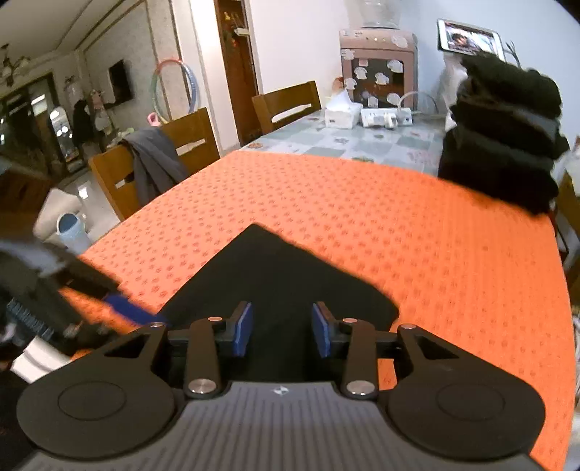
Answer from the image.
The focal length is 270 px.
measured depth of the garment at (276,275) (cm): 26
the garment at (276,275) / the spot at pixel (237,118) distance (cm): 325
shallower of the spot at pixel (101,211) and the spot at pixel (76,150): spot at pixel (101,211)
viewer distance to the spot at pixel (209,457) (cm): 3
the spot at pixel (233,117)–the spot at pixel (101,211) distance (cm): 186
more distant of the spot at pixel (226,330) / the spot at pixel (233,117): spot at pixel (233,117)
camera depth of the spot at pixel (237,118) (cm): 304
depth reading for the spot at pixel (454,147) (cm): 44
